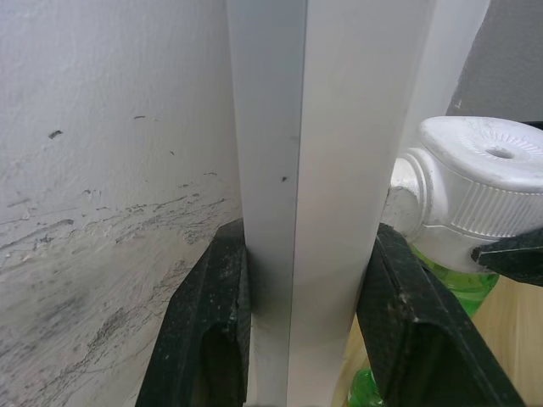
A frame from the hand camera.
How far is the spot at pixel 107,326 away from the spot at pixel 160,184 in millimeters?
53 mm
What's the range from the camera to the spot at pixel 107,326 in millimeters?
111 mm
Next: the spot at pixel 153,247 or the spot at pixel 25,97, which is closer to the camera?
The spot at pixel 25,97
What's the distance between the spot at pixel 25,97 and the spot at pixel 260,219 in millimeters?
51 mm
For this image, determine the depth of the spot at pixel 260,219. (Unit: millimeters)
68 mm
